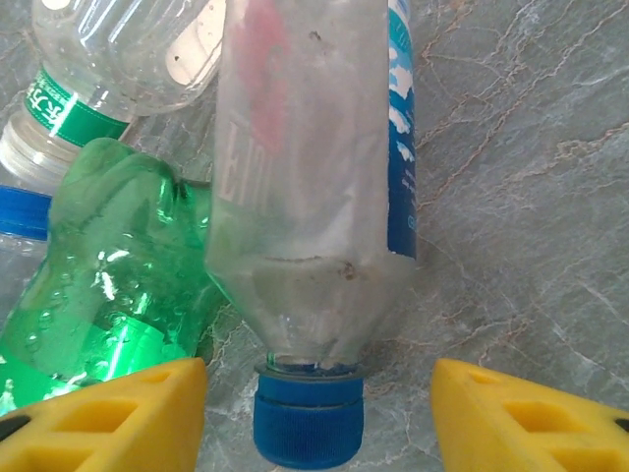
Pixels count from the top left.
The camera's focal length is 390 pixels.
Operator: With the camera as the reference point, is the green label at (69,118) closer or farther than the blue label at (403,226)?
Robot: farther
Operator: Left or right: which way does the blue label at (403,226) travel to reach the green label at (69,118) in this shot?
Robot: left
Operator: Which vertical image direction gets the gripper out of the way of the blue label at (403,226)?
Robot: down
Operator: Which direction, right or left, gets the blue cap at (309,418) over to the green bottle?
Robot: left
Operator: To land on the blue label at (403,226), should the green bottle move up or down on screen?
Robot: up
